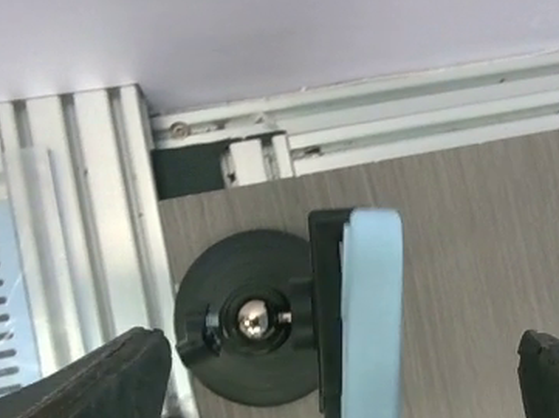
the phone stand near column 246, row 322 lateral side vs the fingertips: Left.
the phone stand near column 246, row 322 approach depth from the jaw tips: 5.3 in.
